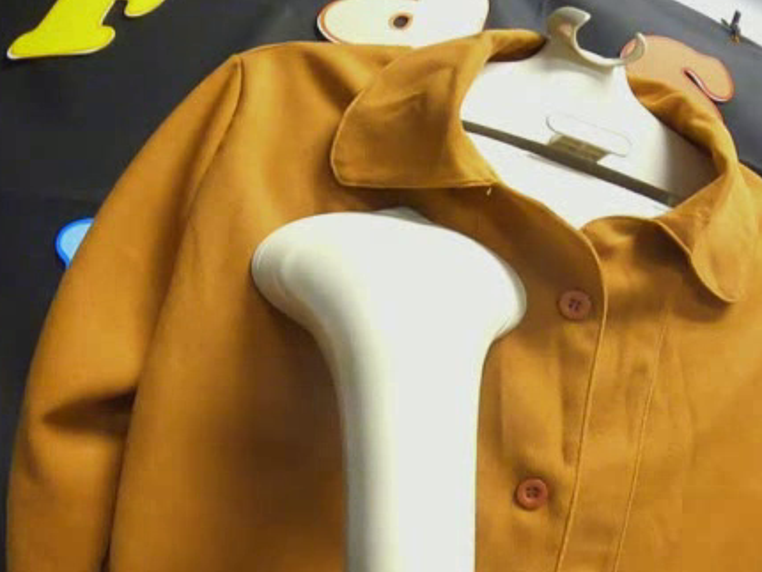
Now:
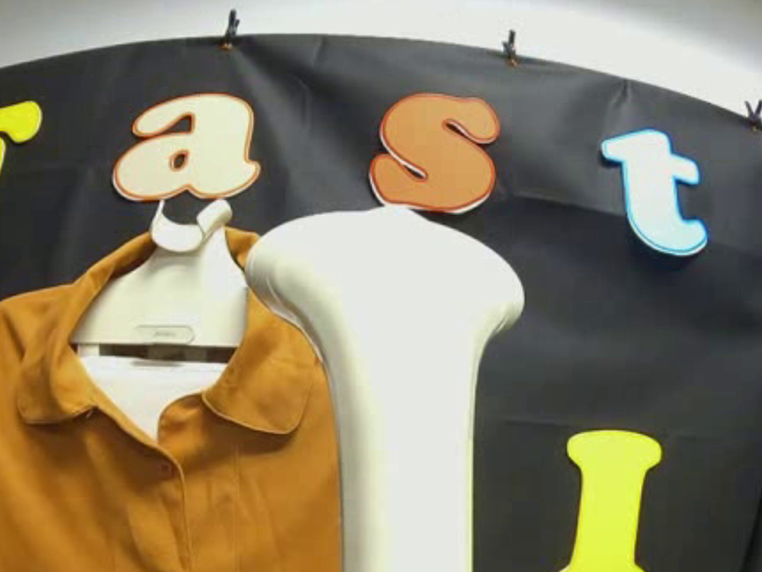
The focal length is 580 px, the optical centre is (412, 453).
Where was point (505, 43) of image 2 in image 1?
[730, 21]
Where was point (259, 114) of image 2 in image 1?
[494, 3]
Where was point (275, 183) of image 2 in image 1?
hidden
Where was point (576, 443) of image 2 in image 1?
hidden
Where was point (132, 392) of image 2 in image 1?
[537, 187]
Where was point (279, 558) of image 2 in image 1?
[687, 466]
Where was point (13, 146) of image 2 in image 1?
out of view
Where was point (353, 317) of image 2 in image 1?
moved
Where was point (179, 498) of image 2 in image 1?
[583, 356]
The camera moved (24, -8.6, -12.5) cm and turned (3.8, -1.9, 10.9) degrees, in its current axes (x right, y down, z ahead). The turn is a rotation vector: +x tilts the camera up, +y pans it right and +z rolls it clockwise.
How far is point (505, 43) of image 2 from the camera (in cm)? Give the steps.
Match in image 1: (730, 21)
Lens distortion: too large to triangulate
Depth by eye ≈ 77.3 cm
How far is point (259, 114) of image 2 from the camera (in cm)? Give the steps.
Match in image 1: (494, 3)
Lens distortion: too large to triangulate
Depth by eye ≈ 73.0 cm
